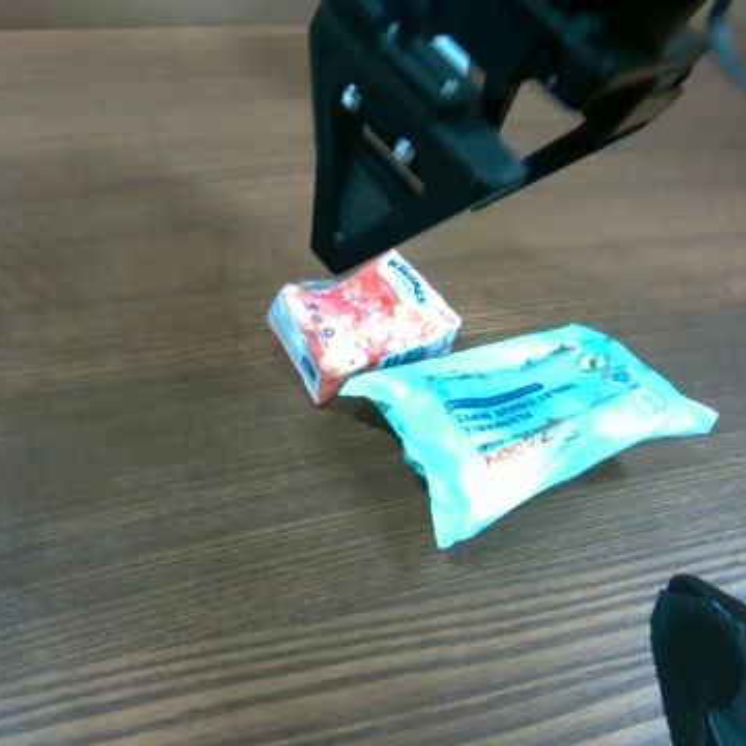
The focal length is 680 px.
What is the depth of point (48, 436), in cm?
26.9
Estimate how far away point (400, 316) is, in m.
0.292
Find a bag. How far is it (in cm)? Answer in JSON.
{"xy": [512, 413], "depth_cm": 26.2}
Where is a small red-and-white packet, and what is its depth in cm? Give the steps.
Location: (359, 322)
Endpoints: (287, 350), (434, 292)
Size in the image = sqrt((434 - 287)**2 + (350 - 292)**2) = 158 px
Physical size ~ 7.1 cm
Depth = focal length * physical size / size in the image = 680 * 7.1 / 158 = 30.6 cm
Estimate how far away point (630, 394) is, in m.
0.268
